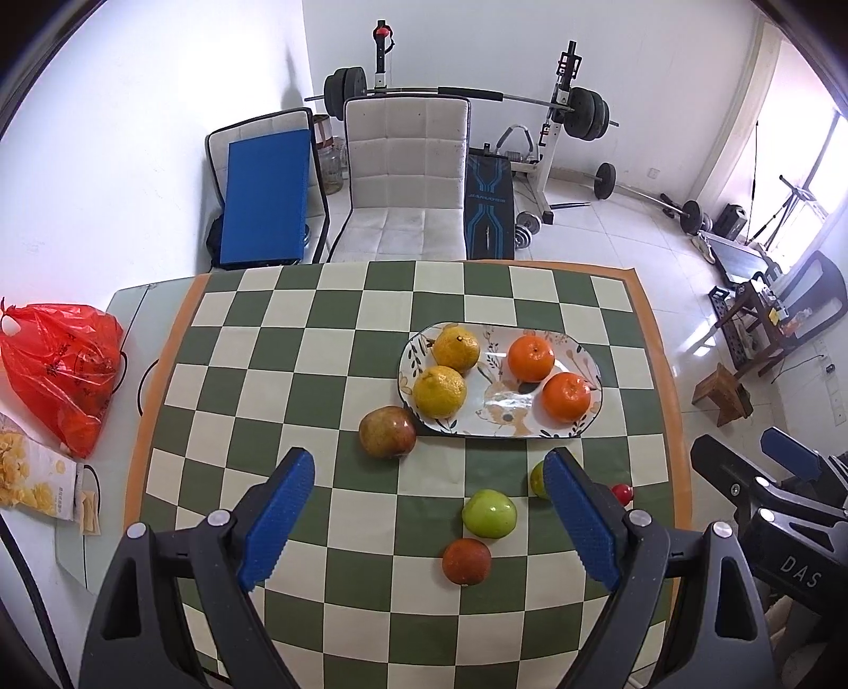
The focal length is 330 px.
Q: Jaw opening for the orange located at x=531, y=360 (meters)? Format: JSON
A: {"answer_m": 0.060}
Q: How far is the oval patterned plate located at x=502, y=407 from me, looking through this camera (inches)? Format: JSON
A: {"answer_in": 15.9}
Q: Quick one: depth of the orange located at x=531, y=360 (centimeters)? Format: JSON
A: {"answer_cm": 38.8}
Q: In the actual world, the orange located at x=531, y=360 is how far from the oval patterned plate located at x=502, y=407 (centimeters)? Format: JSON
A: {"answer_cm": 7.1}
